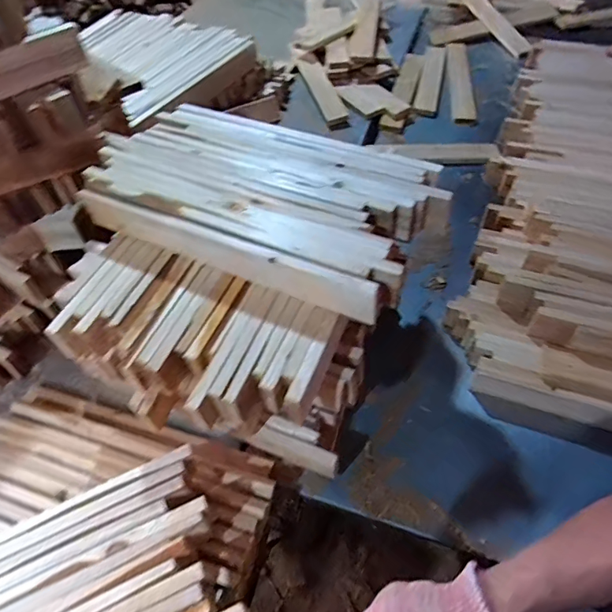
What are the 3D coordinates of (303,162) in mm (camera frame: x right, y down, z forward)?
(-4, -230, 741)

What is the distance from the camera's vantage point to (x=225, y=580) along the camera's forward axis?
62.2 centimetres

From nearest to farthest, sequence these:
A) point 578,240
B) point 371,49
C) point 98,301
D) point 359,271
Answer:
point 359,271, point 98,301, point 578,240, point 371,49

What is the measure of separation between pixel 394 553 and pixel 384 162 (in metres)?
1.049

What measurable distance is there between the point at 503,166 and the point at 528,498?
82.3 centimetres

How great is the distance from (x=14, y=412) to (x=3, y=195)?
1.262 ft

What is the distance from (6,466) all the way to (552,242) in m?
1.070

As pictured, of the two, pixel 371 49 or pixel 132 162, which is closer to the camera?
pixel 132 162

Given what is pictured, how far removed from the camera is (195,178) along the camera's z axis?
0.724 metres

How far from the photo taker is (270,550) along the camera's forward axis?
4.099 ft

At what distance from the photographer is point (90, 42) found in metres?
1.349

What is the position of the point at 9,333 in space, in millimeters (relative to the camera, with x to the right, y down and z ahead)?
(-608, 56, 943)

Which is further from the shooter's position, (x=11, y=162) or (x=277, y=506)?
(x=277, y=506)

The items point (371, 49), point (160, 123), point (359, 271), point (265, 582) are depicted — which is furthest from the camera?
point (371, 49)

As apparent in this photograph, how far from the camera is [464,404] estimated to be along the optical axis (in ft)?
2.836

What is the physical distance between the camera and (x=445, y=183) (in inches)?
53.29

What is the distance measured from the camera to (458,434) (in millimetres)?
832

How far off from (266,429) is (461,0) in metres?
1.958

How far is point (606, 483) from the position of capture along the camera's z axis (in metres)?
0.769

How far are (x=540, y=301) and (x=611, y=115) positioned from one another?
33.29 inches

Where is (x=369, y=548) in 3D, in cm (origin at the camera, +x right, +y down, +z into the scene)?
(17.4, 66.4, 126.2)

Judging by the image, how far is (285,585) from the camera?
121.8 cm

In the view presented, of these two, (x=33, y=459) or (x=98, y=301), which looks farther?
(x=33, y=459)
